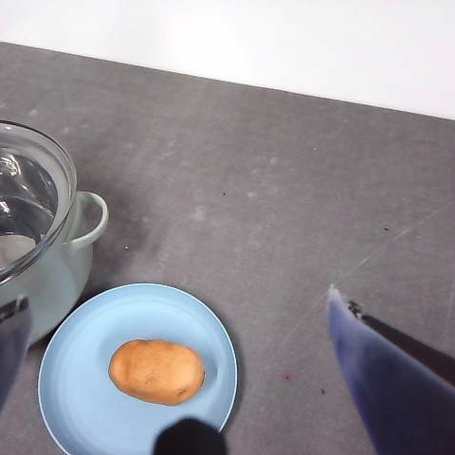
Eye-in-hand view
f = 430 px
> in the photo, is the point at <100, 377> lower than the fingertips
Yes.
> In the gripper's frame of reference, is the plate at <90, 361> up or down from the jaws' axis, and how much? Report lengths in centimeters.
It's 23.1 cm down in the gripper's frame.
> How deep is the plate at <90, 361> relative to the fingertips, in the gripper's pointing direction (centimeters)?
About 26.2 cm.
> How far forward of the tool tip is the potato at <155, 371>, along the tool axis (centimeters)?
About 21.1 cm, forward only.
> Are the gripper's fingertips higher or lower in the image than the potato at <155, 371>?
The gripper's fingertips are higher in the image.
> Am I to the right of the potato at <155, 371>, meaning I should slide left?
Yes
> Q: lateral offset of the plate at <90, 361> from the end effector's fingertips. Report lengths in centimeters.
Approximately 9.9 cm left.
